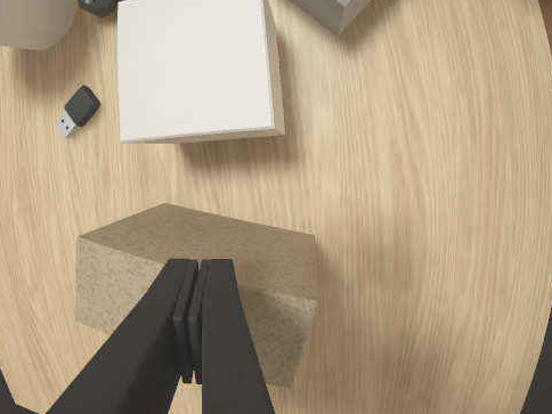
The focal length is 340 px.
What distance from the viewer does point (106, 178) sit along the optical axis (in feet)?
0.553

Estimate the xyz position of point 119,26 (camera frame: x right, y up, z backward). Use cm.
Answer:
(-5.6, 6.4, -10.1)

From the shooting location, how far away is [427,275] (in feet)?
0.530

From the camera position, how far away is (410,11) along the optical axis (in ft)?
0.459

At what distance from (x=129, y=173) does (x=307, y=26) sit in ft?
0.385

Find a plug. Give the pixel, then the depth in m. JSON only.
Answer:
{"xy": [78, 112], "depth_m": 0.155}

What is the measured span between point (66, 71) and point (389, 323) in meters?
0.228

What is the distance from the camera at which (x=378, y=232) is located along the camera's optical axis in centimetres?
16.0

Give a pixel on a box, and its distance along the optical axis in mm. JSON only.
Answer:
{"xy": [200, 235], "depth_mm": 128}

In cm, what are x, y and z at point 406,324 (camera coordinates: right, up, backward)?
(7.0, -6.3, -16.7)

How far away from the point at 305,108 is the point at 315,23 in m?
0.043

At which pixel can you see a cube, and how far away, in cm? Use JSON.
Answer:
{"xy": [199, 64], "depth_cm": 10.1}

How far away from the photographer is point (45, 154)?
0.559ft

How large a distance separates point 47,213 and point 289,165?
149 mm

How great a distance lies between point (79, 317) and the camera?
0.329 ft

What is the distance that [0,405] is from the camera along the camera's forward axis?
134.4 centimetres

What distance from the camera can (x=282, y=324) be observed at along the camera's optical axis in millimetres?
93
